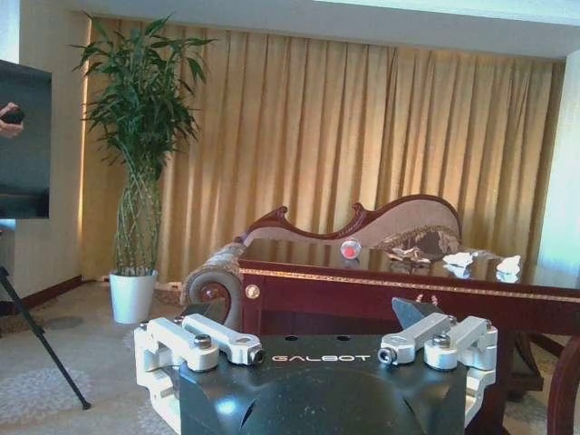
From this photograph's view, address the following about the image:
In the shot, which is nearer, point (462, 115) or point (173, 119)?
point (173, 119)

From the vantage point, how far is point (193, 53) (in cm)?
309.2

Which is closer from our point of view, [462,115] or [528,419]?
[528,419]

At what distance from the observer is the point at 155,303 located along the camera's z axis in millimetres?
2932

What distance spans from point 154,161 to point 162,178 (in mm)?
652

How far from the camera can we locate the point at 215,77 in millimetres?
3124

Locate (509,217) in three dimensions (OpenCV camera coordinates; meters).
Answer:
(2.031, -0.042, 3.294)

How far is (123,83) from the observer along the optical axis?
7.694 ft

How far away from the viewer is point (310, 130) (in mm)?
3175

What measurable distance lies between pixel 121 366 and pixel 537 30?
3440mm

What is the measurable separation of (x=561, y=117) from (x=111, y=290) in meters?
3.638

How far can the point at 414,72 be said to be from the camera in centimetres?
317.4

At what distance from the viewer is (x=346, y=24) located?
2689mm

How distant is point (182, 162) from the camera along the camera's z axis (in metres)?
3.182

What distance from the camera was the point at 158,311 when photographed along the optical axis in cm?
276.0

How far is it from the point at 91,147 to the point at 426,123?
298.8 centimetres

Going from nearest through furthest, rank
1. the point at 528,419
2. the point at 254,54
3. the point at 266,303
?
the point at 266,303 < the point at 528,419 < the point at 254,54

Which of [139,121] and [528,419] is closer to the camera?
[528,419]

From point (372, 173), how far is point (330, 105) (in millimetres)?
707

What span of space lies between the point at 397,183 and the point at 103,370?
8.701ft

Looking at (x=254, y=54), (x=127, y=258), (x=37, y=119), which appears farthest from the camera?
(x=254, y=54)

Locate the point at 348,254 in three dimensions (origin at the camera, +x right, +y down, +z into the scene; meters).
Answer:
(0.202, 0.115, 1.260)

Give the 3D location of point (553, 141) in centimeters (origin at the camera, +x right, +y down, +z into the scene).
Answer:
(236.8, -72.1, 319.8)
